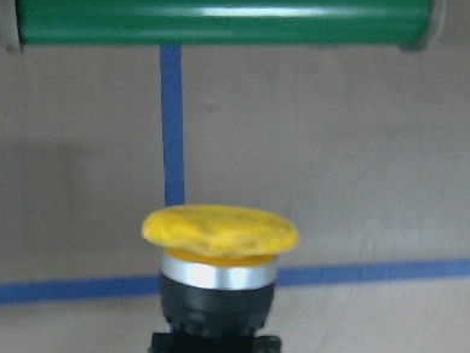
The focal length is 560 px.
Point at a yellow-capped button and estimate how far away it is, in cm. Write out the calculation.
Pixel: (210, 234)
Opposite edges: (142, 235), (297, 235)
Size in the image = 297 - 142 = 155 px
Real size ~ 4.2 cm
Depth = focal length * real size / size in the image = 560 * 4.2 / 155 = 15.2 cm
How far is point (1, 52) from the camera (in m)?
0.251
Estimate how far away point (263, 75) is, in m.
0.270
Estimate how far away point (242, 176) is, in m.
0.274
